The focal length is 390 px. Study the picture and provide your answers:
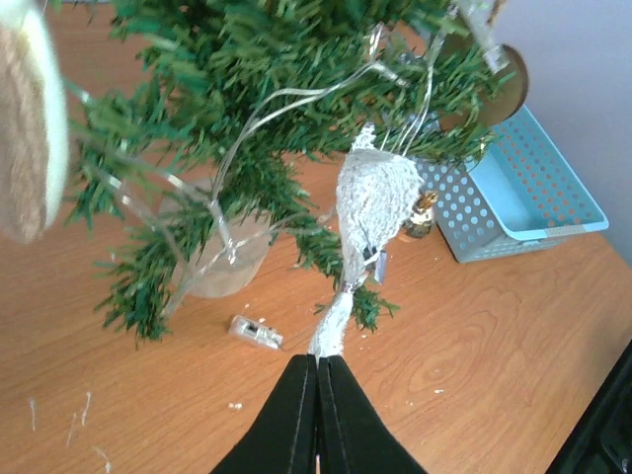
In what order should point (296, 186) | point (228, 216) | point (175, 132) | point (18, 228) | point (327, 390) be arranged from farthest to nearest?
point (296, 186) > point (228, 216) > point (175, 132) > point (18, 228) > point (327, 390)

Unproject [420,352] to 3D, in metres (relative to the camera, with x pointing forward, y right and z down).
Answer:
(0.383, 0.107, 0.113)

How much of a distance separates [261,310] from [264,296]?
0.045 ft

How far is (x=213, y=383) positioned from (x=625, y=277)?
634 millimetres

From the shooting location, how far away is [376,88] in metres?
0.19

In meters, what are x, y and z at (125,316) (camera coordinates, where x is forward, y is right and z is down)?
(0.160, -0.078, 0.033)

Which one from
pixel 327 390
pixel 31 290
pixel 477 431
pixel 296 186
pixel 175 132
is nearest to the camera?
pixel 327 390

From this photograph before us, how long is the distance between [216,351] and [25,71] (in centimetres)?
25.4

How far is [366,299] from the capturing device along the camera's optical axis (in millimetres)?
207

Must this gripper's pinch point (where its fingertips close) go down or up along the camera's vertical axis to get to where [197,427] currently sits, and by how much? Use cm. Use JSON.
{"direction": "down", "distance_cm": 10.3}

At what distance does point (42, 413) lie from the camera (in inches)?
9.85

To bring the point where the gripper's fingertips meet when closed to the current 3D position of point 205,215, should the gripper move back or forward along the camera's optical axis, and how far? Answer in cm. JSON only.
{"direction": "forward", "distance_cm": 9.5}

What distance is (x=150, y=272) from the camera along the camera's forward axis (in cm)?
16.8

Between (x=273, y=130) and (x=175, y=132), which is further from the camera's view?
(x=273, y=130)

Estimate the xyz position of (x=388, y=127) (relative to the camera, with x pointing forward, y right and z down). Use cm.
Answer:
(19.2, 3.8, -5.5)

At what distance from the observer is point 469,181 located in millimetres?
433

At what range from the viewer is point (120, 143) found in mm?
134

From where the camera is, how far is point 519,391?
40.4 centimetres

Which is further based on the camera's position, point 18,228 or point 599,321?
point 599,321

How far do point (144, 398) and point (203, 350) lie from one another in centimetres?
5.4

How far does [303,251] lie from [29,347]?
0.691 ft

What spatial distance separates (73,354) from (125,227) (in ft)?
0.35

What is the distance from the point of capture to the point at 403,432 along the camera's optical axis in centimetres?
33.5

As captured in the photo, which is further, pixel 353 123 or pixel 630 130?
pixel 630 130

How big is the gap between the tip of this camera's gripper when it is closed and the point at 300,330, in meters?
0.26

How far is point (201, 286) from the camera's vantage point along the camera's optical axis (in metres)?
0.31

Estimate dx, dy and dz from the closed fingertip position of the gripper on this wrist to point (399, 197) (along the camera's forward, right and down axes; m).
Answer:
(0.010, 0.022, -0.046)
